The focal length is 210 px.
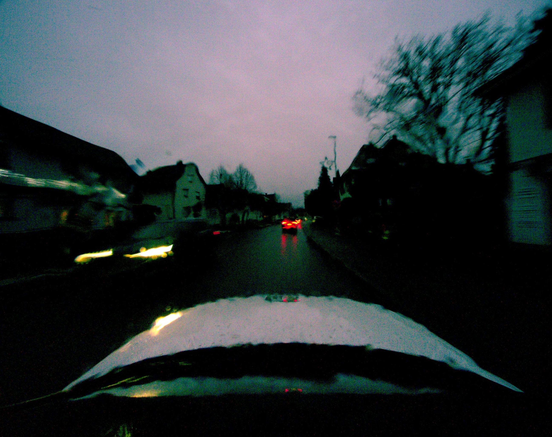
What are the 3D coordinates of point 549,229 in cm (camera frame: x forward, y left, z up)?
(686, -894, -38)

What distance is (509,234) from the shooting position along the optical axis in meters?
8.02

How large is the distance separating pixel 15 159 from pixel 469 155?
2901 centimetres

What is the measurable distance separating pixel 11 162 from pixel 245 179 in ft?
94.7

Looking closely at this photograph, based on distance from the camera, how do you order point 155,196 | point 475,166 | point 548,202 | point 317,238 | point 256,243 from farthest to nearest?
point 155,196 → point 475,166 → point 317,238 → point 256,243 → point 548,202

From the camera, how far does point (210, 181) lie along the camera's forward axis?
2950 cm

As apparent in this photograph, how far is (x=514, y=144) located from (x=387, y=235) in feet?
18.8

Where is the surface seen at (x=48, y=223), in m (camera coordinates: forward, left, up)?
(13.34, 14.94, -0.40)

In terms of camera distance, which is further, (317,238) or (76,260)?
(317,238)

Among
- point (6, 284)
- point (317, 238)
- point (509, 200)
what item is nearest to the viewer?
point (6, 284)

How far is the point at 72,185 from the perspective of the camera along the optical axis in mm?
14997

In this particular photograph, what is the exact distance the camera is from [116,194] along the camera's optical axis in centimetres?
1902

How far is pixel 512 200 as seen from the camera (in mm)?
7904

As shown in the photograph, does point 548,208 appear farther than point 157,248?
Yes

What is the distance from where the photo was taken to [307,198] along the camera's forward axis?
41.8 m

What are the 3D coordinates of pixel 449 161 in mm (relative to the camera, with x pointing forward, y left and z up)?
(15536, -12744, 4139)

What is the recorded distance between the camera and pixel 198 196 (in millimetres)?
36018

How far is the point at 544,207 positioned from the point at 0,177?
961 inches

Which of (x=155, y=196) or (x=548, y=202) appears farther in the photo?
(x=155, y=196)

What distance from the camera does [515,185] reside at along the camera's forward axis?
7789 millimetres

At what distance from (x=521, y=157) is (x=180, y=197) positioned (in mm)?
33612

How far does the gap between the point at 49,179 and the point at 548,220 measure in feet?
82.3

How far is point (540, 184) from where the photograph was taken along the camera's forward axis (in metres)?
7.06
